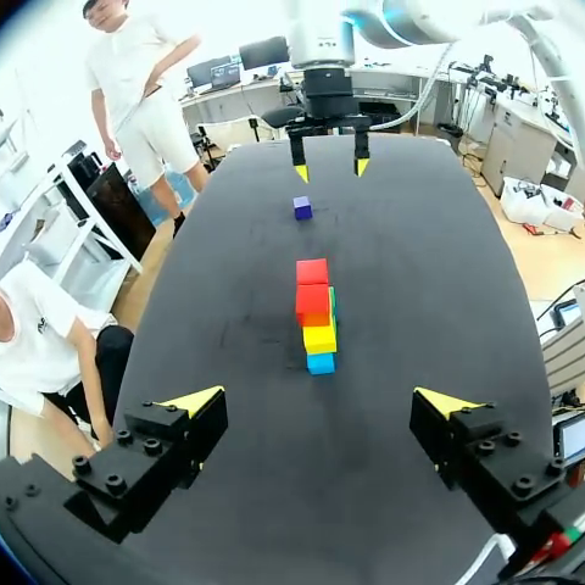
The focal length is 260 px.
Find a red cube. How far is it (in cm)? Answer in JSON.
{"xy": [310, 271], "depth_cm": 25.6}
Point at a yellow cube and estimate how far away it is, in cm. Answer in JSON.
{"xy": [318, 338], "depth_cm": 25.0}
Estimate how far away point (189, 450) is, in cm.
6.9
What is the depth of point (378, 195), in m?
0.489
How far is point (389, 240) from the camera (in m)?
0.421
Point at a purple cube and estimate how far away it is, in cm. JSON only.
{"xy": [301, 204], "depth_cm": 45.0}
